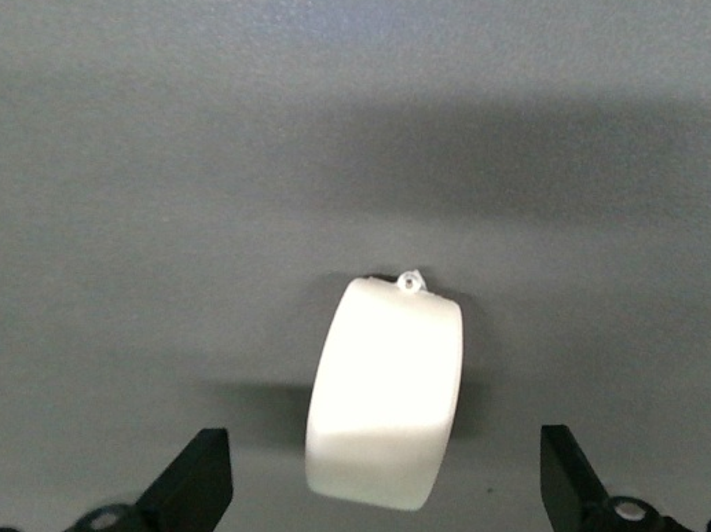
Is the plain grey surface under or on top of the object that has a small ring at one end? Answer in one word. Under
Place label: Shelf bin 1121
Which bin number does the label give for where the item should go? The item should go in bin 1121.
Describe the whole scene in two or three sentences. A rounded white object with a small ring at one end rests on a plain grey surface. Soft, dark shadows fall across the surface around and beyond it. The black tips of a gripper reach in from the lower left and lower right corners.
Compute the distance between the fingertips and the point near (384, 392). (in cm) roughly 3.9 cm
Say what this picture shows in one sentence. A smooth white object with a small loop at its top end lies on a plain grey surface, with two black gripper fingers at the bottom of the view.
